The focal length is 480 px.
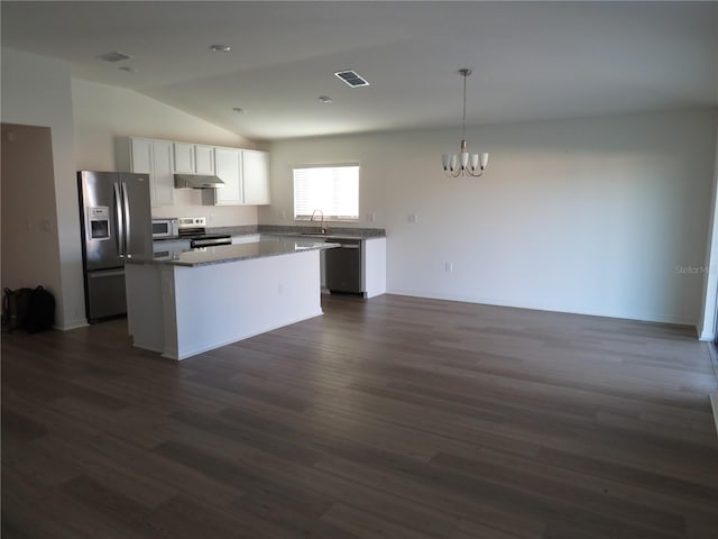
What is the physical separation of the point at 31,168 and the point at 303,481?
502 cm

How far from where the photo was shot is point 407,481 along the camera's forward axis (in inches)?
100

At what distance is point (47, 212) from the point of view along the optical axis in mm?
5391

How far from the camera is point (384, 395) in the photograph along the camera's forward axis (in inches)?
144

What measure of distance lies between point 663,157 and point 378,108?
3465mm

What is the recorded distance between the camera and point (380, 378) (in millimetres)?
3992

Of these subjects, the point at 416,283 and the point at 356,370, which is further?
the point at 416,283

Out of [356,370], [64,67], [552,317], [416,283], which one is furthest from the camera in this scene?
[416,283]

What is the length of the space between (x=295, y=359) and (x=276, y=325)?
1151mm

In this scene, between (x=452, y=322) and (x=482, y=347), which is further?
(x=452, y=322)

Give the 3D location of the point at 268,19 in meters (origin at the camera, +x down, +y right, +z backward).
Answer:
(-2.03, -0.73, -3.89)

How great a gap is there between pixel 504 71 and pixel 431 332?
2.82 metres

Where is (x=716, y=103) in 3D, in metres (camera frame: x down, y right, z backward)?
(-1.79, 3.88, -5.20)

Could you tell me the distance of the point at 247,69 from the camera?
522 cm

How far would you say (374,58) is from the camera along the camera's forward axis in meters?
4.68

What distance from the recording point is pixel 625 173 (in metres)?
5.86

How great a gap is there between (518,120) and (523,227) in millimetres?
1415

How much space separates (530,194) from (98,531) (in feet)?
19.6

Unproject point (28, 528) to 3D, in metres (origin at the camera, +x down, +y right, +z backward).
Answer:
(1.17, -1.49, -2.17)

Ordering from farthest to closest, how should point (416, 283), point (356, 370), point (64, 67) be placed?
point (416, 283) → point (64, 67) → point (356, 370)

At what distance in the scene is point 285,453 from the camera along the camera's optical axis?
282cm

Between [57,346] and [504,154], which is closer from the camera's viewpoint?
[57,346]

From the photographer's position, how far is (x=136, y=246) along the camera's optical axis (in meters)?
6.00
